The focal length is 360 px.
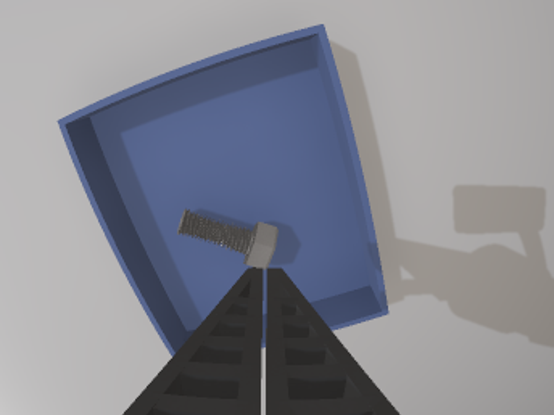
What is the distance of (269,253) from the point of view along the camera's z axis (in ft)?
0.63

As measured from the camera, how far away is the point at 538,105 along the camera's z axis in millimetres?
194

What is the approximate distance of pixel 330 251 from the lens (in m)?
0.22

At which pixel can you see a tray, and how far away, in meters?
(234, 172), 0.202 meters

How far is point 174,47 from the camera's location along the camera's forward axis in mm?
178

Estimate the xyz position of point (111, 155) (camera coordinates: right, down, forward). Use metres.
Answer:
(-0.097, -0.031, 0.195)

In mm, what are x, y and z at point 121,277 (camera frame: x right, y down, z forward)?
(-107, 49, 228)

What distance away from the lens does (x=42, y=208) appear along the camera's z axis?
0.682ft

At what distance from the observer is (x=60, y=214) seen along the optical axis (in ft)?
0.69

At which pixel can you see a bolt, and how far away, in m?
(232, 237), 0.198 m

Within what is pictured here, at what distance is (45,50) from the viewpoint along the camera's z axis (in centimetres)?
17.2

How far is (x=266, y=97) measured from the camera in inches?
7.38
